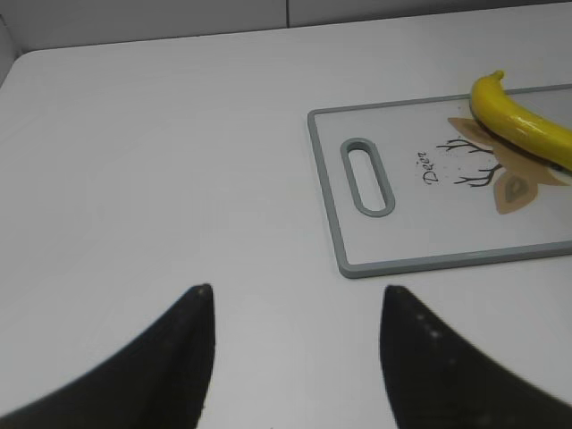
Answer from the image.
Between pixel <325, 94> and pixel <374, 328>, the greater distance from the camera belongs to pixel <325, 94>.
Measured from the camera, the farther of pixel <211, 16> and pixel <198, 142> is pixel <211, 16>.
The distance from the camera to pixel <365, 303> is 369 mm.
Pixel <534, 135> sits 442 mm from the camera.
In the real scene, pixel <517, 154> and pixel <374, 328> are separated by 254 mm, point to point.
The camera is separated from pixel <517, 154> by 466 mm.
